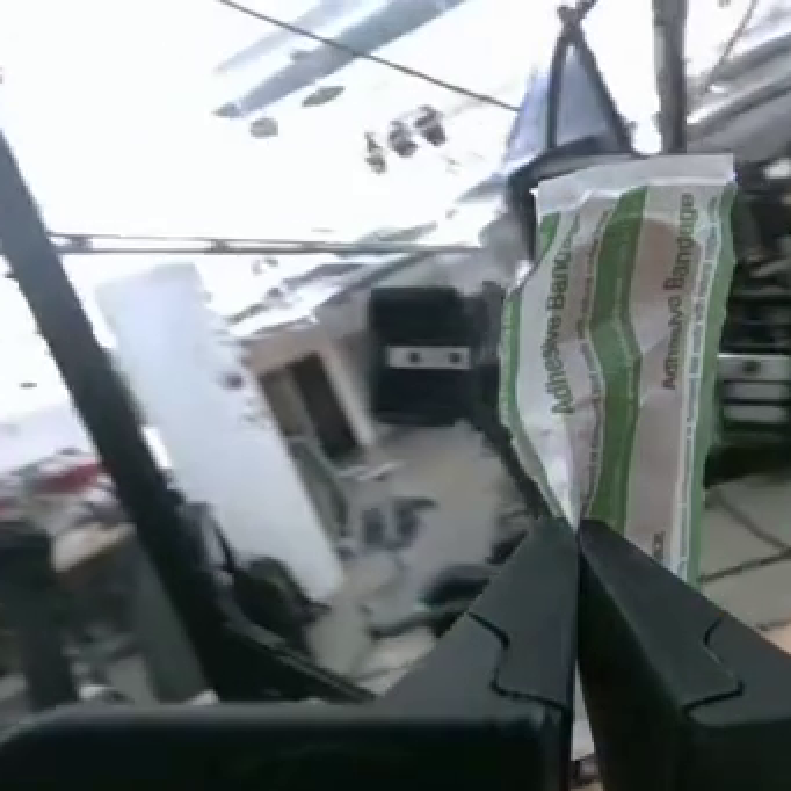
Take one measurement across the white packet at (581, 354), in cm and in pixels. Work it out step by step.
Actual size ≈ 3.3 cm
Edges: (503, 345), (712, 369)
Size in pixels = √((712 - 503)² + (369 - 345)²) = 210 px
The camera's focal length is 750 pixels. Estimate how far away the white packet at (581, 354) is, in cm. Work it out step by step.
Depth = focal length × actual size / size in pixels = 750 × 3.3 / 210 = 11.8 cm
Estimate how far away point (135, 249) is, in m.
3.476
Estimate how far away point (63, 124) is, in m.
3.244
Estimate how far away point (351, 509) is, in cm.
372.5
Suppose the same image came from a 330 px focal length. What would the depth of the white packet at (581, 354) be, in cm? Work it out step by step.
Depth = focal length × actual size / size in pixels = 330 × 3.3 / 210 = 5.2 cm
